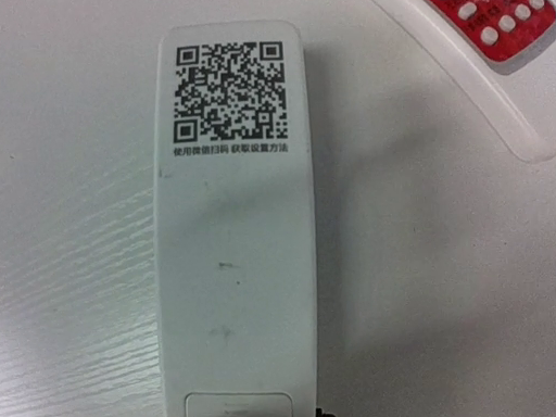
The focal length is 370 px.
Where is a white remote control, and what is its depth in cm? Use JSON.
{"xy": [235, 245], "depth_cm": 7.9}
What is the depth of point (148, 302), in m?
0.12
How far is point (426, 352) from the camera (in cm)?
9.8
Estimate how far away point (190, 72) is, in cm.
8.1
